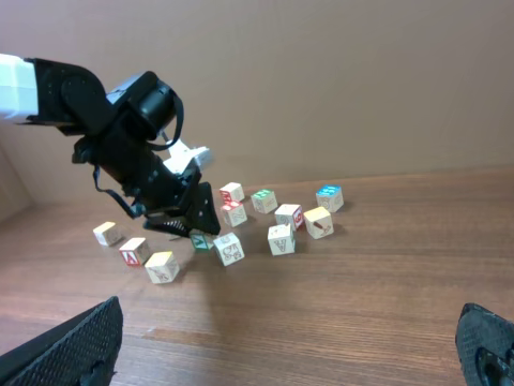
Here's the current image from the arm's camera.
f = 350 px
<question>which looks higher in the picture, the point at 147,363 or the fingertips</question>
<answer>The fingertips are higher in the picture.</answer>
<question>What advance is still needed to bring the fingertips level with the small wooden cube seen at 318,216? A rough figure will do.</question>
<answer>34 cm from the fingertips.</answer>
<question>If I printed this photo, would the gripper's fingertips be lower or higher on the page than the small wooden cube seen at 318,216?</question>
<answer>In the photo, the gripper's fingertips appear lower than the small wooden cube seen at 318,216.</answer>
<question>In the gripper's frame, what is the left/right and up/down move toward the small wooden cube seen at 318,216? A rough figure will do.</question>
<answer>It's 4 cm to the right and 15 cm down in the gripper's frame.</answer>
